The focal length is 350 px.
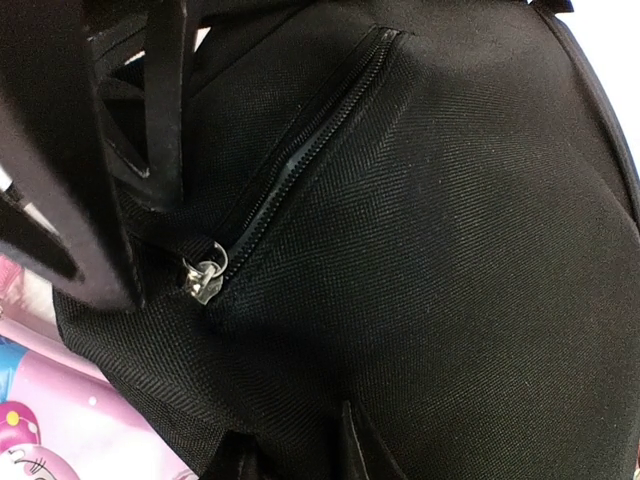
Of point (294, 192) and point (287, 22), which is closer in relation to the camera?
point (294, 192)

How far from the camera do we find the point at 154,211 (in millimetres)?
103

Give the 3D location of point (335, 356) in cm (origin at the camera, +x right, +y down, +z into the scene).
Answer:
(0.7, 3.5, 9.9)

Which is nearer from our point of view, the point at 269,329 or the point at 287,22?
the point at 269,329

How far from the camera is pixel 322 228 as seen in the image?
0.103m

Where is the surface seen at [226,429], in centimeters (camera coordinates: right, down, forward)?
(-2.1, 4.6, 7.4)

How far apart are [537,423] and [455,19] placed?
21.1cm

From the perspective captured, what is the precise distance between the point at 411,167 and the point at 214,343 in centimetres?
8.7

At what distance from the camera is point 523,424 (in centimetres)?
10.0

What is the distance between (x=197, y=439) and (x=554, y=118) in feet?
0.767

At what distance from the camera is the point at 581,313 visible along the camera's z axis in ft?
0.411

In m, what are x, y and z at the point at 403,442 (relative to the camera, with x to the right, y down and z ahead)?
(0.029, 0.066, 0.096)

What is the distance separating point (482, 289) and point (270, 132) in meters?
0.095

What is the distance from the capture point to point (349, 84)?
113 millimetres

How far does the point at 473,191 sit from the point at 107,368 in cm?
13.8

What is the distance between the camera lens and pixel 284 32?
126 mm

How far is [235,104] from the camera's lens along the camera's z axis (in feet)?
0.381

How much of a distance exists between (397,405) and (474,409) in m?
0.030

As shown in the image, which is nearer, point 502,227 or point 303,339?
point 303,339

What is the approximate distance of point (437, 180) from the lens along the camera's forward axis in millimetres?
122

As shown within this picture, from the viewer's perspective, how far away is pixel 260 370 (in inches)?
3.42
